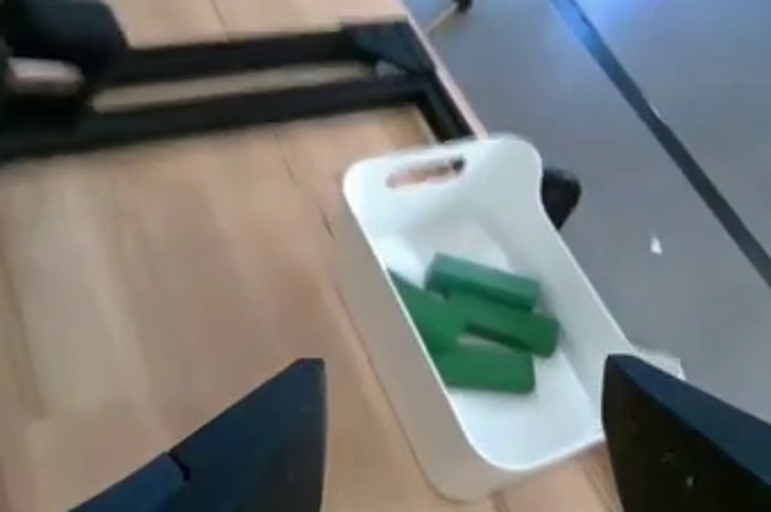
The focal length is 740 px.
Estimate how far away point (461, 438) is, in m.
0.354
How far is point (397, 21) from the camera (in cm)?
60.8
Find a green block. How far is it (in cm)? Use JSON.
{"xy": [459, 277], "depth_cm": 46.3}
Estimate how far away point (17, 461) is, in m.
0.363
